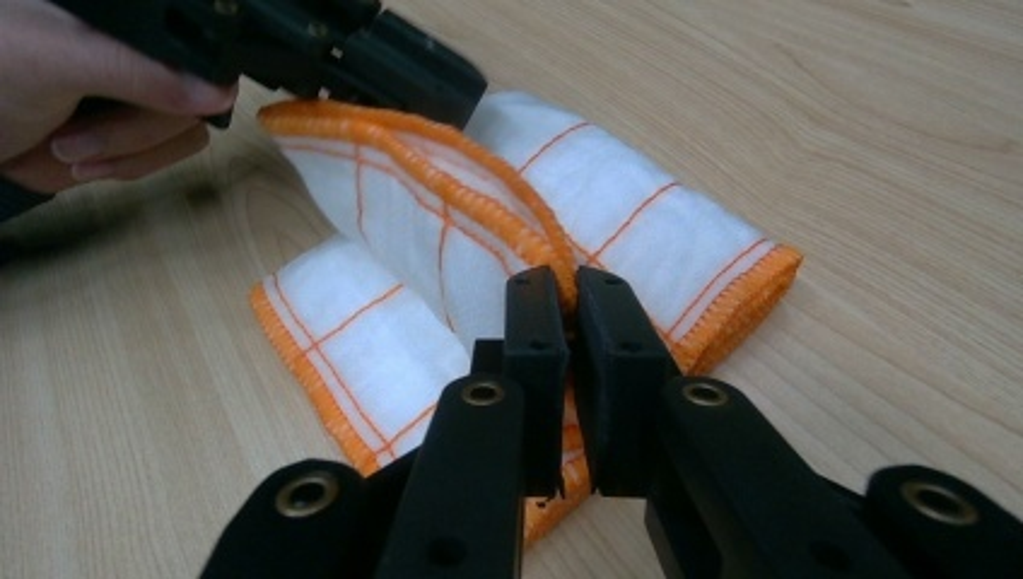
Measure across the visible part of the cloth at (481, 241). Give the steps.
Real size ≈ 14.9 cm
Edge pixels: (257, 309), (677, 182)
Size in pixels = √((677 − 257)² + (309 − 182)²) = 439 px
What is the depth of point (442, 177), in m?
0.13
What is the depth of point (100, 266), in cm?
22.9
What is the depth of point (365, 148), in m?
0.15
